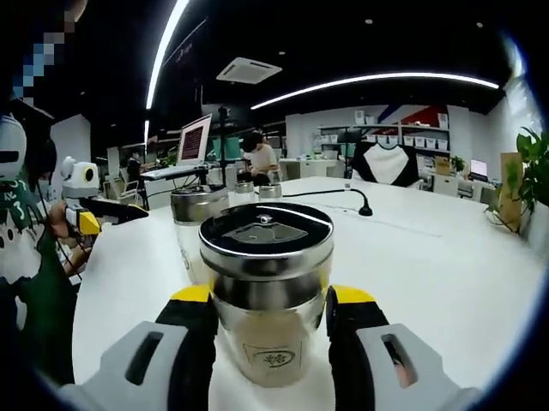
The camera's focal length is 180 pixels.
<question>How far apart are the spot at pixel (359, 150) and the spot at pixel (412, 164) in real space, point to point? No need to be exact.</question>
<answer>about 379 millimeters</answer>
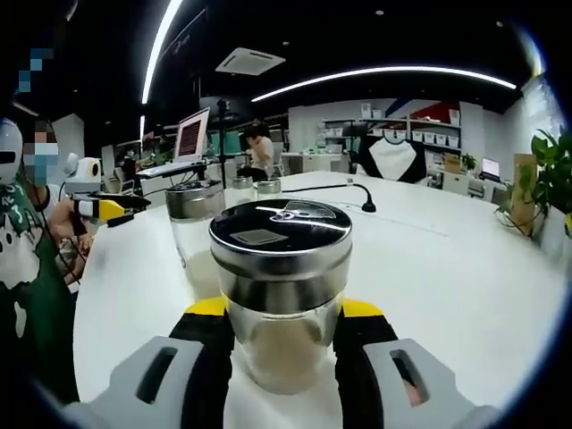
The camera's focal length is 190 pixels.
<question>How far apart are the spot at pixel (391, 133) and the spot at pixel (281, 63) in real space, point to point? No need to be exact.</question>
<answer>about 3122 millimeters</answer>
